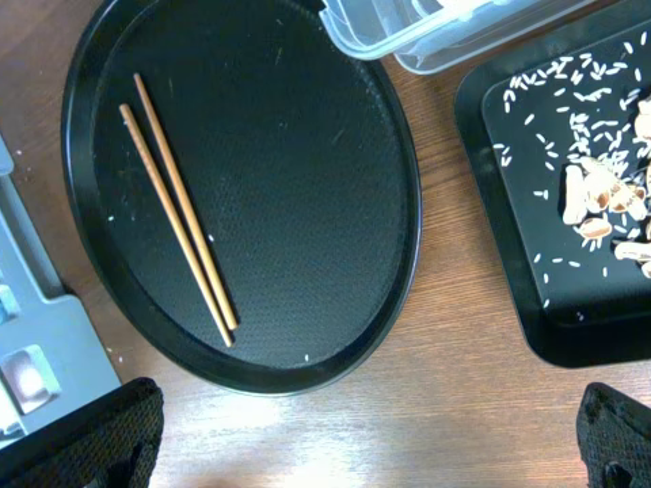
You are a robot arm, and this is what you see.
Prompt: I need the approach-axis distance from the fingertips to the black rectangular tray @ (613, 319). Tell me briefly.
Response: Approximately 16.6 cm.

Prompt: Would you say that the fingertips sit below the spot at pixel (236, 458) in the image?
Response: No.

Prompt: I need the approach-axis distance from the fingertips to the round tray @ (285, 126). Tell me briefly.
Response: Approximately 27.4 cm.

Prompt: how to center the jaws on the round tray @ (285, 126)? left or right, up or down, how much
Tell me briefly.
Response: 6.5 cm left and 1.2 cm up, roughly.

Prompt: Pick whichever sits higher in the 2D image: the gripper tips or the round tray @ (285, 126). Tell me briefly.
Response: The round tray @ (285, 126) is higher in the 2D image.

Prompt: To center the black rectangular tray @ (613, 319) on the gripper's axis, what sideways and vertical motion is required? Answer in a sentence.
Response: The gripper should go 15.8 cm right and 9.1 cm down.

